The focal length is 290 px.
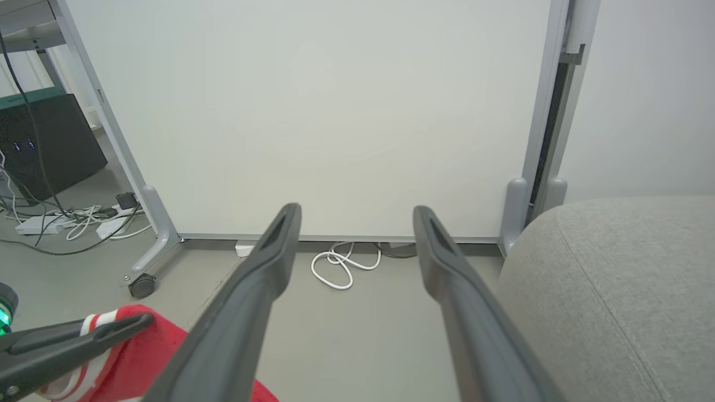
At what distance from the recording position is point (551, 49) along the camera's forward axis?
1.569ft

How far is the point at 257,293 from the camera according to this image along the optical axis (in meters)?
0.07

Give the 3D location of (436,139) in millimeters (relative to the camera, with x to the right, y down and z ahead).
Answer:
(165, -129, 594)

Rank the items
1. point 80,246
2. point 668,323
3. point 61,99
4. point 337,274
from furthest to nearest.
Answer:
point 61,99, point 80,246, point 337,274, point 668,323

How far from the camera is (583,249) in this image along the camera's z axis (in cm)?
27.9

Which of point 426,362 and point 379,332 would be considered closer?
point 426,362

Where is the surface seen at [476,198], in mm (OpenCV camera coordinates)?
(273, -6, 649)

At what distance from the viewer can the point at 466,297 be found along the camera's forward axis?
67mm

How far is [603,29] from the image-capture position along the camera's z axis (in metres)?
0.45

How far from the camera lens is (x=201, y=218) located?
32.15 inches

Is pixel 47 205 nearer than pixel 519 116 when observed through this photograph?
No

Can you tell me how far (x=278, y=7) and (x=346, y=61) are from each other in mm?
154

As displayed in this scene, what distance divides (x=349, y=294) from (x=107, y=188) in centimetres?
164.6

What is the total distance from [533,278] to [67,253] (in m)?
1.39

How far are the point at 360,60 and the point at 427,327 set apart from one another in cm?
55.4

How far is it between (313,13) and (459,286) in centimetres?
57.8

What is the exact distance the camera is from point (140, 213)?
1.14 m

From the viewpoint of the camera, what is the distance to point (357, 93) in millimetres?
569

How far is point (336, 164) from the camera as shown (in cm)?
66.0

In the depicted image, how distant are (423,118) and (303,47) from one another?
0.27 meters

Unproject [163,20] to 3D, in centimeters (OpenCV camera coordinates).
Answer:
(-39.0, -36.3, 55.3)

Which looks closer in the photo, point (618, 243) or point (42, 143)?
point (618, 243)

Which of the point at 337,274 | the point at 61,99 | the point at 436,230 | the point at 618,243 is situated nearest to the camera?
the point at 436,230
